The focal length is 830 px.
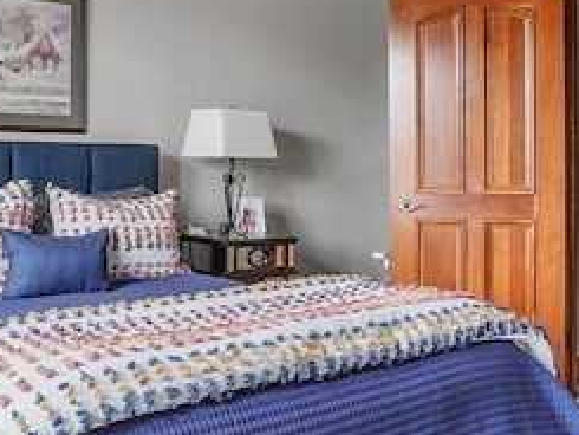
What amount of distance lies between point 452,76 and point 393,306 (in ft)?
7.45

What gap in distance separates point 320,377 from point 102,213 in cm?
168

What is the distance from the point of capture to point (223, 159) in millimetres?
4627

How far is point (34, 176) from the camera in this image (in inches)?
144

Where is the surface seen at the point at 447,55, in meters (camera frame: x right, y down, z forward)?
(0.79, -0.84, 4.41)

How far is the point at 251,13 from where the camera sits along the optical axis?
187 inches

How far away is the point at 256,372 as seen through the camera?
72.1 inches

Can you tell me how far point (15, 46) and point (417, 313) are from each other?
2362 millimetres

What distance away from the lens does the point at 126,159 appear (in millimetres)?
4048

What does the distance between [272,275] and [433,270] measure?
850 mm

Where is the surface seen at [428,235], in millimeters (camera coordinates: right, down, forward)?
(705, 85, 4515)

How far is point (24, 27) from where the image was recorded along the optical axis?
3.73 m

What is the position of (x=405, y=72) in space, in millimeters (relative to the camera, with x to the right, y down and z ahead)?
(598, -778, 4523)

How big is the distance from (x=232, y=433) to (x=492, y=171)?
9.52 ft

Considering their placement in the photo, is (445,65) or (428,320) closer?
(428,320)

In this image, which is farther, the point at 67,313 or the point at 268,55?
the point at 268,55

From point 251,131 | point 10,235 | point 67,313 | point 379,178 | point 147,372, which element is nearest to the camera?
point 147,372

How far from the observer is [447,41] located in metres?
4.40

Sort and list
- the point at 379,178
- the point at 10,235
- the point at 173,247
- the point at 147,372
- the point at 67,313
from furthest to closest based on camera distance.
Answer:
the point at 379,178
the point at 173,247
the point at 10,235
the point at 67,313
the point at 147,372

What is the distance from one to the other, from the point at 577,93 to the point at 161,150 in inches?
83.8

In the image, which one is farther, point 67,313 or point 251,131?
point 251,131

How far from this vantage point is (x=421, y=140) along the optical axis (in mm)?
4491

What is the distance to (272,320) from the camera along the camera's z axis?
87.3 inches
